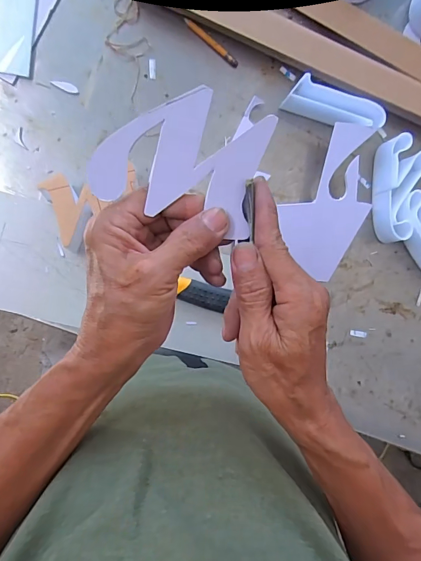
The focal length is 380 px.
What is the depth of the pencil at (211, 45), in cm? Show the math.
Edge pixels: (184, 18), (237, 66)
True size parallel to the image plane: about 9.3 cm
Size in pixels = sqrt((237 - 184)^2 + (66 - 18)^2) = 72 px
Depth = focal length * true size / size in pixels = 380 * 9.3 / 72 = 49.1 cm
